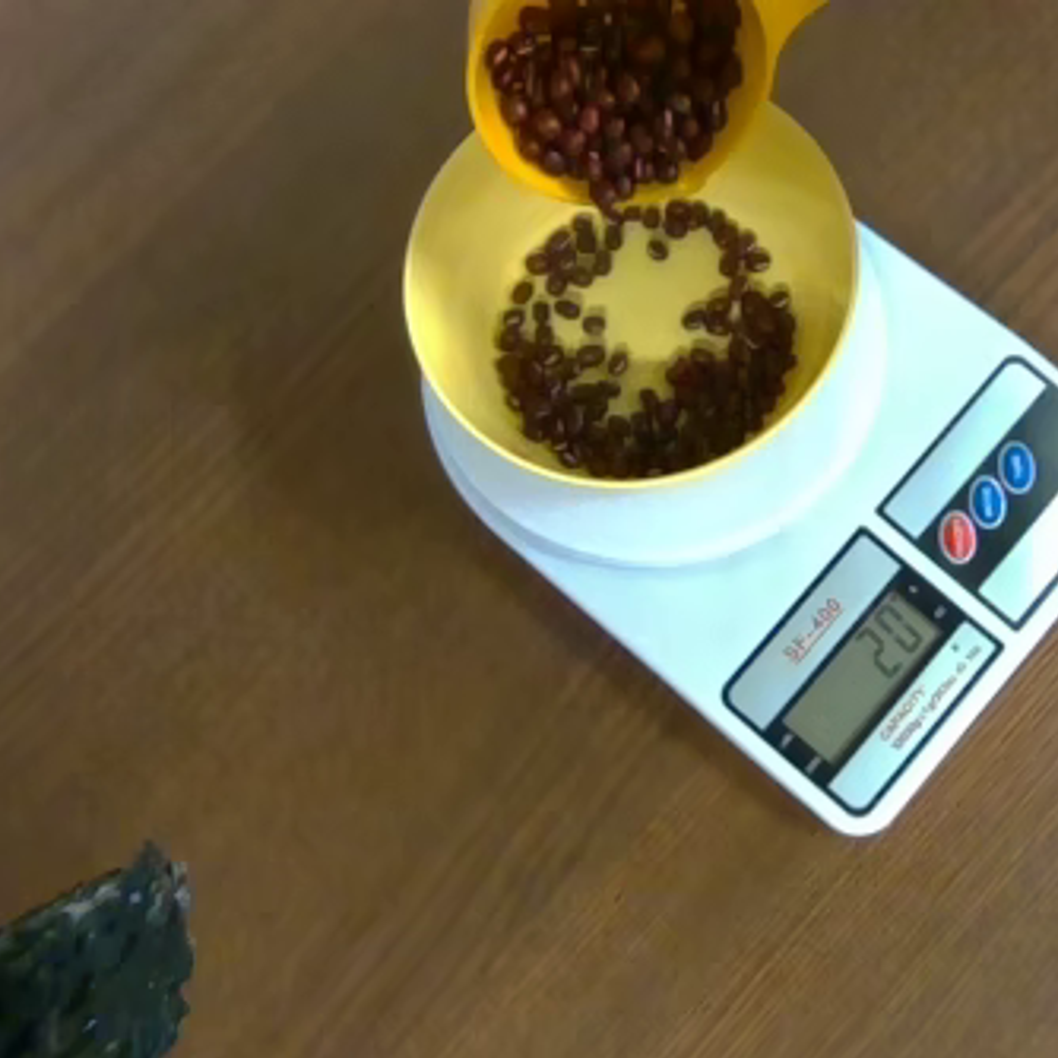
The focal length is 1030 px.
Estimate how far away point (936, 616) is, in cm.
30.9
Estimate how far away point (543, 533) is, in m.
0.306
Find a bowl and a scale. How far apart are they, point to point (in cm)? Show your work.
Bowl: pixel (483, 223), depth ≈ 29.6 cm
Scale: pixel (837, 584), depth ≈ 30.9 cm
Offset in the image plane ≈ 14.7 cm
Depth offset = 30.9 - 29.6 = 1.3 cm
Distance = √(offset in the image plane² + depth offset²) = √(14.7² + 1.3²) = 14.8 cm
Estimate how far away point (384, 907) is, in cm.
31.9
